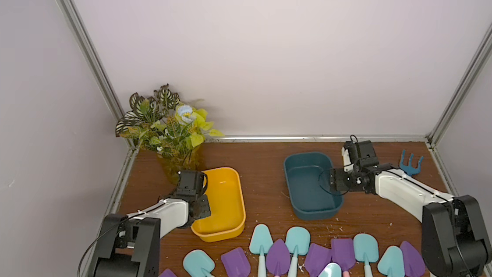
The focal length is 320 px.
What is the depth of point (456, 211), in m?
0.573
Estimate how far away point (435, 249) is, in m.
0.537
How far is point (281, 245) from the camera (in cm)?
94.1
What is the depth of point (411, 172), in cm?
111.9
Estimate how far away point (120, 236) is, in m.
0.555
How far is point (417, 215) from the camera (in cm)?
60.0
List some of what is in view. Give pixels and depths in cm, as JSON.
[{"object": "teal shovel", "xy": [330, 274], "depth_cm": 88.3}]
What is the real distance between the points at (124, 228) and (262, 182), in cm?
62.7
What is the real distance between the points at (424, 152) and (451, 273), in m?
0.762
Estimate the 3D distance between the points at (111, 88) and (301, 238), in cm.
79.6
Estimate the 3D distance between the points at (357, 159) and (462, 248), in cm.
33.0
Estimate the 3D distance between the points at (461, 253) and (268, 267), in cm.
50.6
